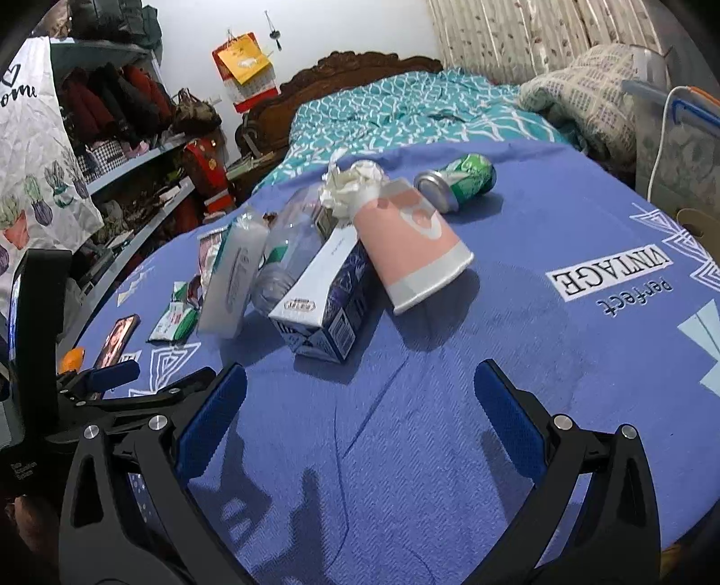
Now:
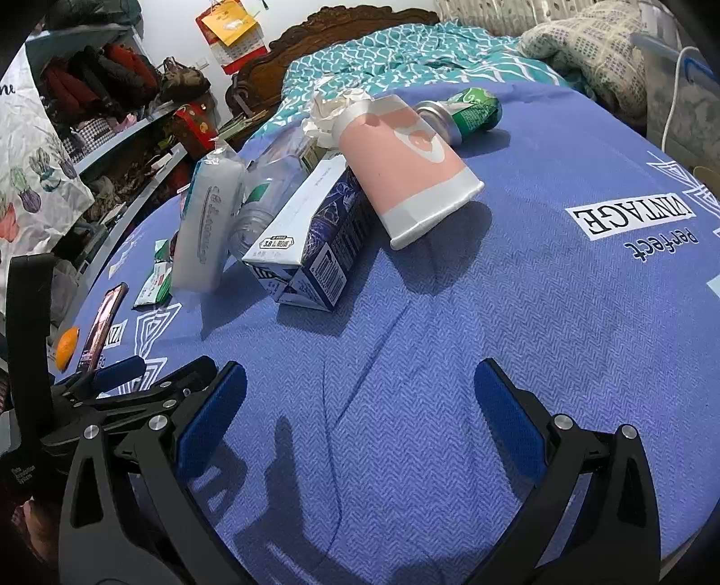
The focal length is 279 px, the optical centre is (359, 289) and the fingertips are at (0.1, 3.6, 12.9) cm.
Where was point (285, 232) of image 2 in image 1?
[307, 296]
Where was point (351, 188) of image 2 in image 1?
[361, 259]
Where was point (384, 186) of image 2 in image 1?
[390, 263]
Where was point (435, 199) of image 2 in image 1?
[432, 273]
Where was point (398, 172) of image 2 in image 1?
[402, 250]
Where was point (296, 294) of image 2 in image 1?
[312, 348]
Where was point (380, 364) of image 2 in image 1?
[382, 407]
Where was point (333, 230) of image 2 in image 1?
[347, 296]
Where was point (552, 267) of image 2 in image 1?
[529, 327]
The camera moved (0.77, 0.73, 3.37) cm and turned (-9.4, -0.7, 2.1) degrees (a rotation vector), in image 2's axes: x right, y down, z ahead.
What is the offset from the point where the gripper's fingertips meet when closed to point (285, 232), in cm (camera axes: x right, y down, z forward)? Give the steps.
Same point in image 1: (307, 296)
Lens distortion: too large to triangulate
Depth by eye ~ 14.6 cm
Right of the camera ~ -4.1 cm
Down from the camera ~ -3.1 cm
From the fingertips = (right, down, depth) - fingertips = (-4.1, -3.1, 14.6) - (0.1, 3.6, 12.9) = (-4.2, -6.7, 1.7) cm
Between the fingers? no
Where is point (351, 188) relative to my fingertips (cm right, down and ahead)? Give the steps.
Same point in image 1: (361, 259)
Lens distortion: too large to triangulate
Depth by eye ~ 16.6 cm
Right of the camera ~ -0.5 cm
Down from the camera ~ -6.3 cm
From the fingertips = (right, down, depth) - fingertips = (-0.5, -6.3, 16.6) - (0.1, 3.6, 12.9) = (-0.6, -9.9, 3.7) cm
Between the fingers? no
